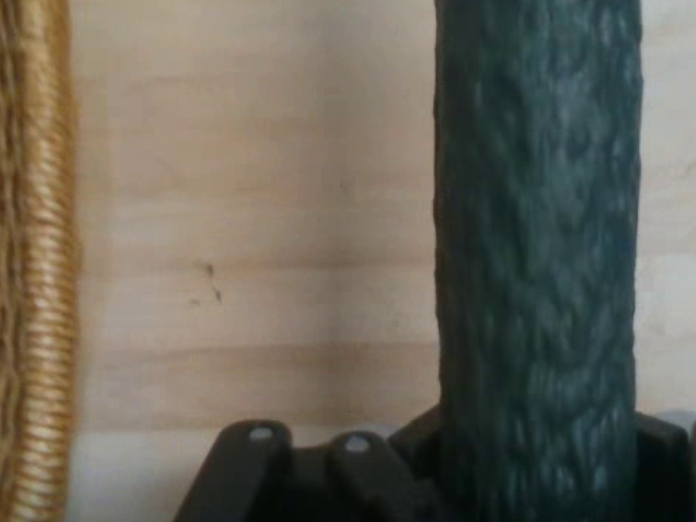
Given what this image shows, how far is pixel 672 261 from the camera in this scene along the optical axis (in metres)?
0.264

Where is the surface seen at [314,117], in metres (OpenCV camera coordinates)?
(-0.010, -0.045, 0.274)

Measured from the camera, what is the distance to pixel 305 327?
26.4cm

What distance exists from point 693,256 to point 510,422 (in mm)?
153

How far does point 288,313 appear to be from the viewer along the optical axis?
0.871ft

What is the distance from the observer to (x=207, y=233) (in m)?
0.270

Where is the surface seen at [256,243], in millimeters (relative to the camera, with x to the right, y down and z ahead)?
(-28, -5, 269)

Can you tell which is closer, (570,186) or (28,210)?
(570,186)

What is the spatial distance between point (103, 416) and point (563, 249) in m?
0.174

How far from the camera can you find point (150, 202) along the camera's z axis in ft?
0.891

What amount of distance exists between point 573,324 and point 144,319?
0.538 feet

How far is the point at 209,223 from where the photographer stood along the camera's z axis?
271 mm

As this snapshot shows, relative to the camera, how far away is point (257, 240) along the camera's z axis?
0.269 metres

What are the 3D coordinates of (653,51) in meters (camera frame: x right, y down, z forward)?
(0.094, -0.065, 0.275)

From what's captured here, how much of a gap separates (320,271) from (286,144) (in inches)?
1.63

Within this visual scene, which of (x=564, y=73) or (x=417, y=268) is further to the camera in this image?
(x=417, y=268)

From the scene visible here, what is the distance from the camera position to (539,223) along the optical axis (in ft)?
0.435

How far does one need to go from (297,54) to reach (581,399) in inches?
6.88

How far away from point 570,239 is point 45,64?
0.592 feet

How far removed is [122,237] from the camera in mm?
270
